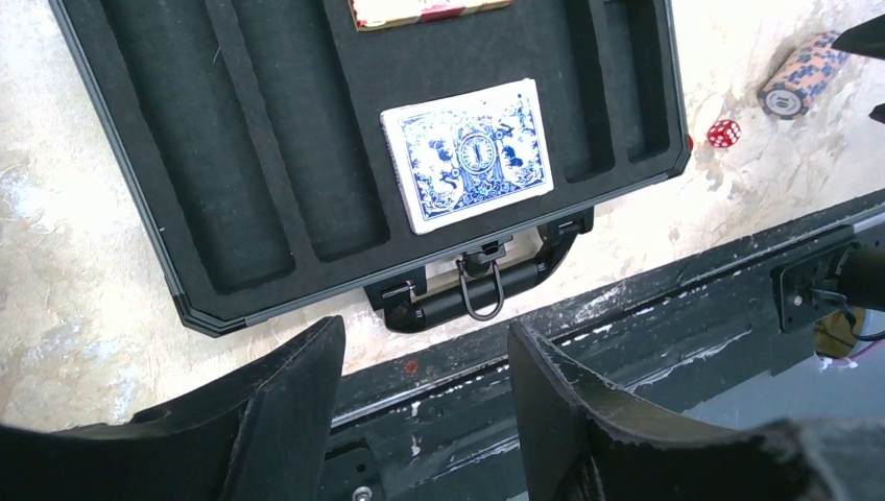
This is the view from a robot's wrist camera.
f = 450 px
Prompt: Looking at the image, does the blue card deck sit to the right of the end effector? Return a boolean.
Response: True

Prompt: Looking at the image, does the case sit to the right of the end effector? Return a boolean.
Response: False

Prompt: How far must I push the gripper forward so the fingertips line up with the case?
Response: 11.8 centimeters.

